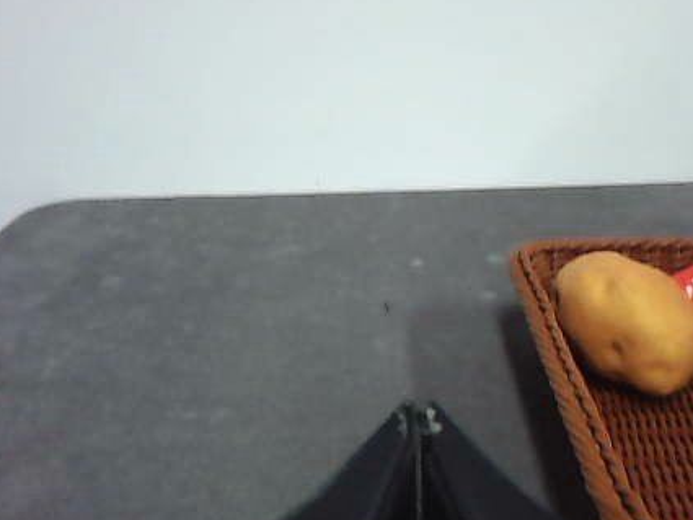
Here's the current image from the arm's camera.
distance camera the point at (392, 491)
Report lengths in centimetres.
about 9.9 centimeters

distance camera the point at (203, 294)
Report lengths in centimetres.
about 55.0 centimeters

distance camera the point at (582, 235)
Report lengths in centimetres.
about 63.8 centimeters

distance camera the point at (424, 458)
Report lengths in centimetres.
about 10.8 centimeters

distance camera the point at (299, 70)
Report lengths in centimetres.
about 71.6 centimeters

